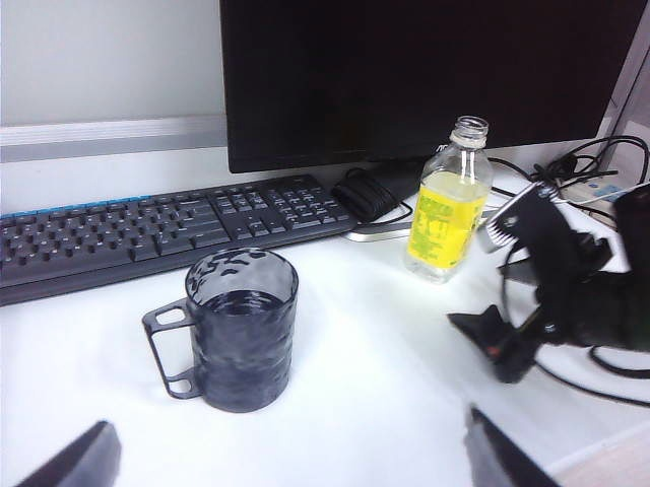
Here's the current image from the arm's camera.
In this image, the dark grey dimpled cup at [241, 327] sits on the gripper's left.
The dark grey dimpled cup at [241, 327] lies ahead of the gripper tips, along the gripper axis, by 162 mm.
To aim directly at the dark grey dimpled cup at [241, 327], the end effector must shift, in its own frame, down.
